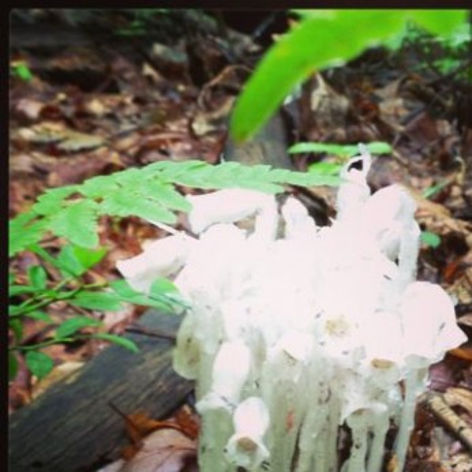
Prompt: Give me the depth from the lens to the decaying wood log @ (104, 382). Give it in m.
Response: 0.659 m

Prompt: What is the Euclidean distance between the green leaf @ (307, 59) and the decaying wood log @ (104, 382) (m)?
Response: 0.424 m

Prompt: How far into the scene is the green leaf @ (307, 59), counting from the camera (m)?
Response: 0.261 m

